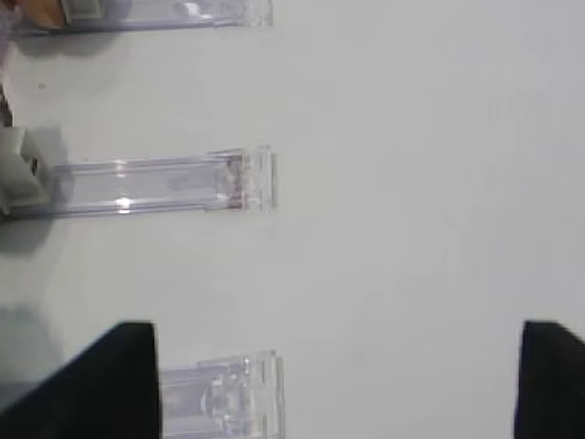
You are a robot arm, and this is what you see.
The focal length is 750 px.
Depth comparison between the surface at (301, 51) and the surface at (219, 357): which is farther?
the surface at (301, 51)
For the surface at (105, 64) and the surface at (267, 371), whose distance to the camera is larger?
the surface at (105, 64)
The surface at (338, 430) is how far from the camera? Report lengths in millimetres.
328 millimetres
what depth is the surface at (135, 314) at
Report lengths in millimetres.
370 millimetres
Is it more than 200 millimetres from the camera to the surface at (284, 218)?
yes
